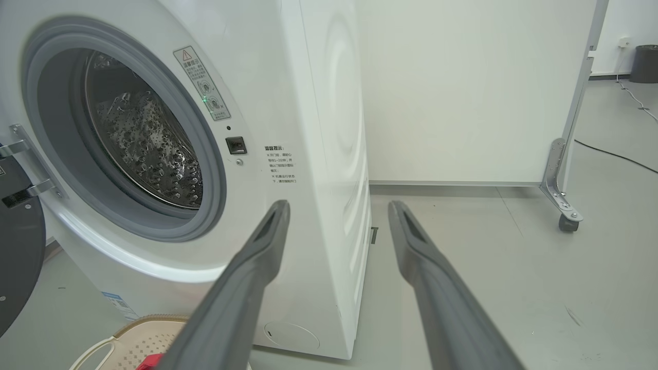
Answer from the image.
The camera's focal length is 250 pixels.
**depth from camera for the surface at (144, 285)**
523 mm

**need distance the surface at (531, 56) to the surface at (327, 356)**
960 mm

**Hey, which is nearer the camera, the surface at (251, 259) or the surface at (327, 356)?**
The surface at (251, 259)

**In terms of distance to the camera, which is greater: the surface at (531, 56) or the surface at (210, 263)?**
The surface at (531, 56)

